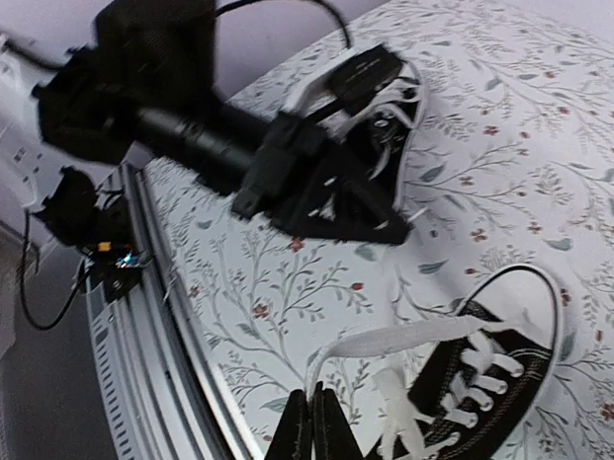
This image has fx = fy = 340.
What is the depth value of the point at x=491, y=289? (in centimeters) Its depth is about 21.3 cm.
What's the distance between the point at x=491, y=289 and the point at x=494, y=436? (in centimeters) 10.3 cm or so.
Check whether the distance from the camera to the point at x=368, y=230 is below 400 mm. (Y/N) Y
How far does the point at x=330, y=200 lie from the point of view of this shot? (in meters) 0.211 m.
